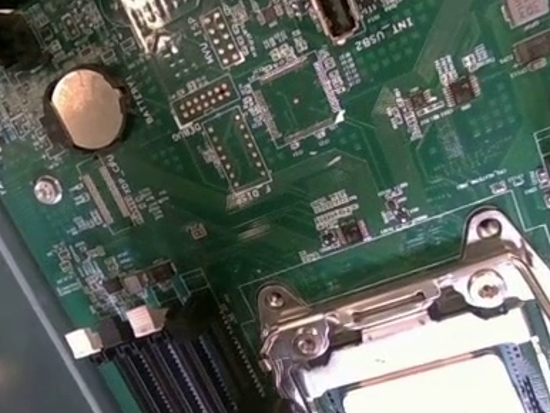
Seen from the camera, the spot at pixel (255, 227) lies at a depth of 5.8 in.
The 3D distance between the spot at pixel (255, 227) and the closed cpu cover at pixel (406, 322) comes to 1.8 in.
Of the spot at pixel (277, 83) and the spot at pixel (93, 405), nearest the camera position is the spot at pixel (277, 83).
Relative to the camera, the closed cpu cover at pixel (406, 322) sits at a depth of 5.6 in.
